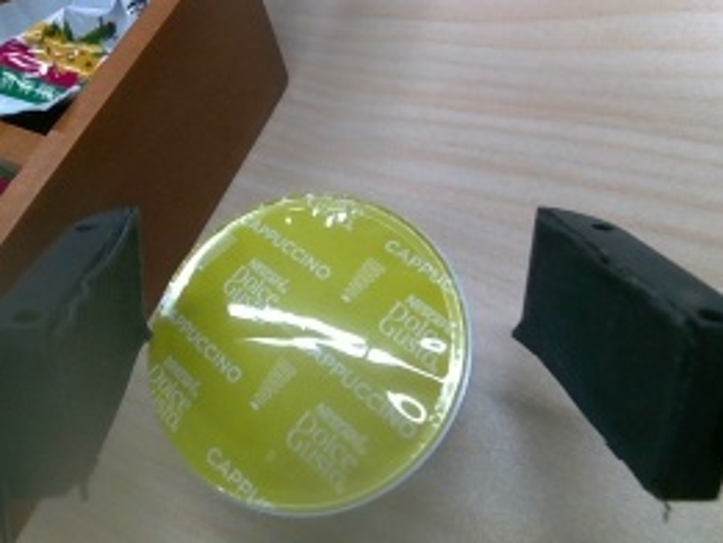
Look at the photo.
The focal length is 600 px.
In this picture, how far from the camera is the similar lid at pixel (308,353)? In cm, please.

approximately 8.2 centimetres

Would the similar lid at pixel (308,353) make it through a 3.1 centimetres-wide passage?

no

